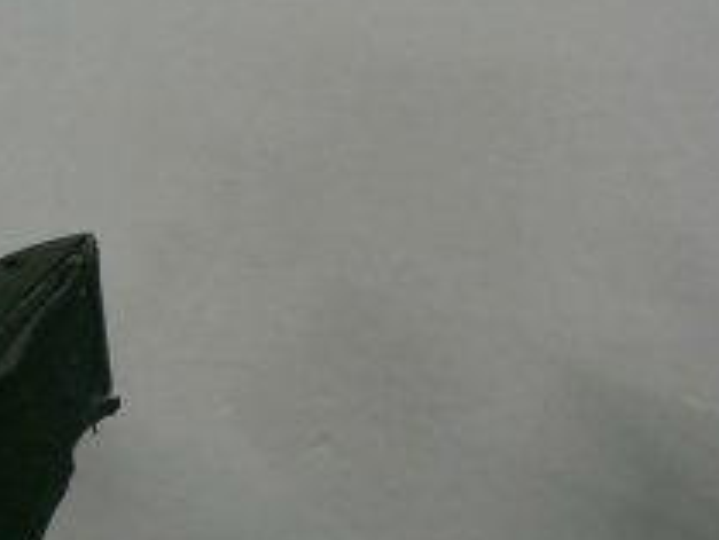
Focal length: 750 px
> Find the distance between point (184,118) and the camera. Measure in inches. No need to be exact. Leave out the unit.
6
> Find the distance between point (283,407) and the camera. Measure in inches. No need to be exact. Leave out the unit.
5
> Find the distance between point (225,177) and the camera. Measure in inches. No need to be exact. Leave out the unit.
6
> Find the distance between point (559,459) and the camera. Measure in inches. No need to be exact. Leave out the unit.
5
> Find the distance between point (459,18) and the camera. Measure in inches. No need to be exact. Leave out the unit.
7
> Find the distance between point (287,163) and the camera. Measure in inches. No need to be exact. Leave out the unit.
6
